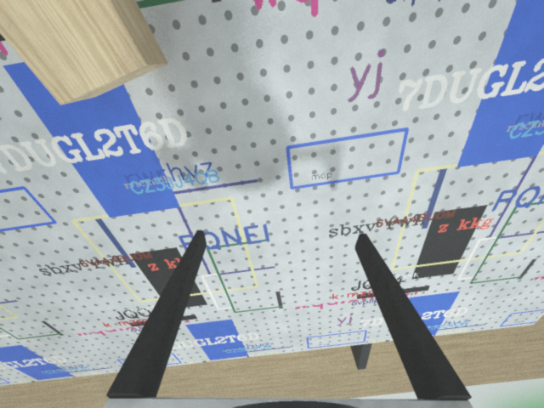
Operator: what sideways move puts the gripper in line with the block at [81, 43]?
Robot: The lateral shift required before the jaws line up with the block at [81, 43] is 98 mm to the left.
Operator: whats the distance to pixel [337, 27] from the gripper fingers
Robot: Measured at the fingertips, my distance to pixel [337, 27] is 136 mm.
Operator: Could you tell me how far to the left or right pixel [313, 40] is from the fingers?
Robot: Centering the tool tip on pixel [313, 40] calls for a sideways translation of 19 mm to the right.
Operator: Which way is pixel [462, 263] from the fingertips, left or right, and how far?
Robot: Relative to the jaws, the side-to-side position of pixel [462, 263] is 220 mm to the right.
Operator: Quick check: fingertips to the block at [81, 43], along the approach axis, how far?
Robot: Looking down the gripper's axis, the fingertips are behind the block at [81, 43] by 20 mm.
